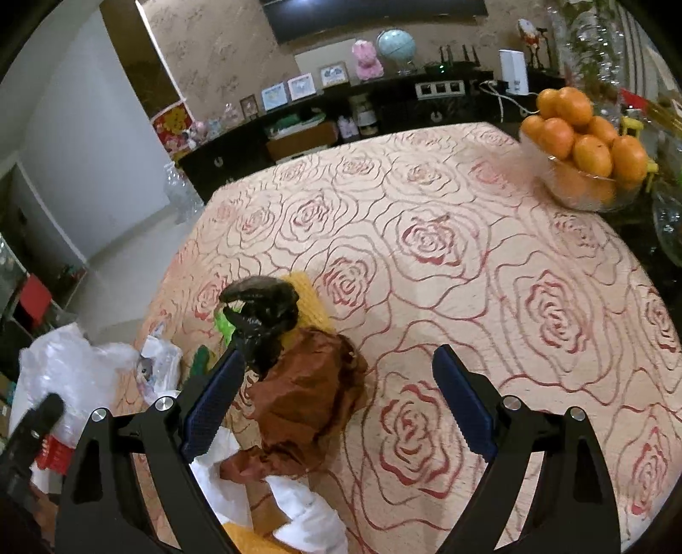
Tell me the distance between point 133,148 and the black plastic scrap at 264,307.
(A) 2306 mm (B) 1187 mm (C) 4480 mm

A

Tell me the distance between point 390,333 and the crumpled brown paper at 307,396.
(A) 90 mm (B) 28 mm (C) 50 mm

A

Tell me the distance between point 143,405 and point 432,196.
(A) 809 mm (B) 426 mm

B

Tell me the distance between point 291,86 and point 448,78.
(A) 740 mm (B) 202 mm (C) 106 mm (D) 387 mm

A

